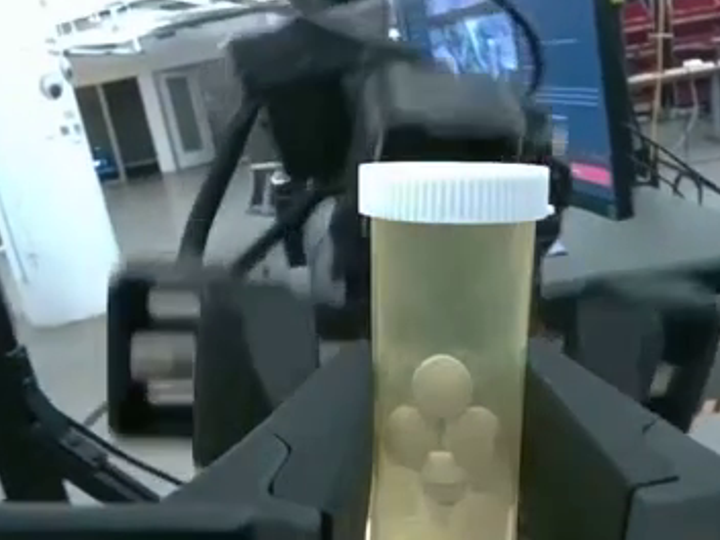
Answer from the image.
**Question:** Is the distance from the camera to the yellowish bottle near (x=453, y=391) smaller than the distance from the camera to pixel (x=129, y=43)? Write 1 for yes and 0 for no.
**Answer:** 1

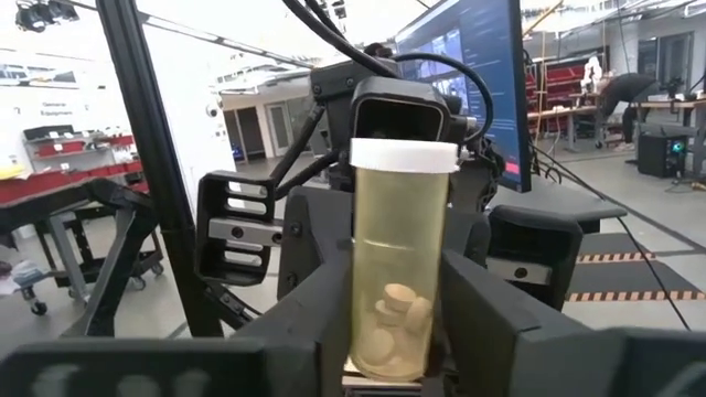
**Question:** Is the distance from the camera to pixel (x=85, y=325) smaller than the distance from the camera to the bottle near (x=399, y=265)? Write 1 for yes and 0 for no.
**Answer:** 0

